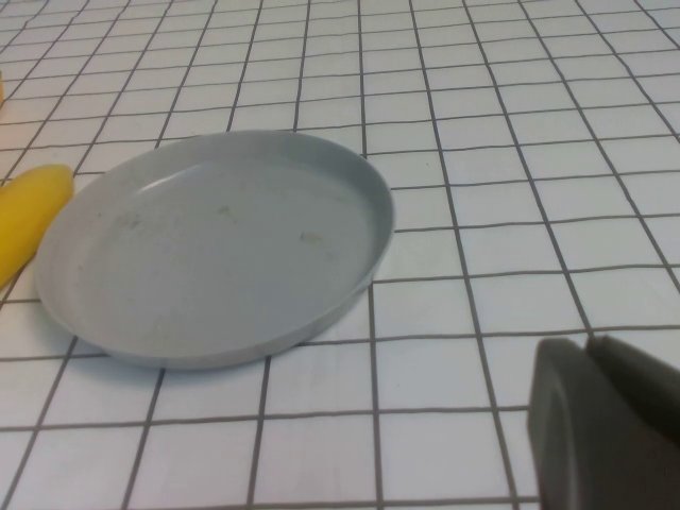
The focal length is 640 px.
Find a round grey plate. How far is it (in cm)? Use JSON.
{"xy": [214, 250], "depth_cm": 33.5}
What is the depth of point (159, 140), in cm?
43.1
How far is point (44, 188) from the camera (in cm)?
35.6
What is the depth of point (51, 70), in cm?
53.1
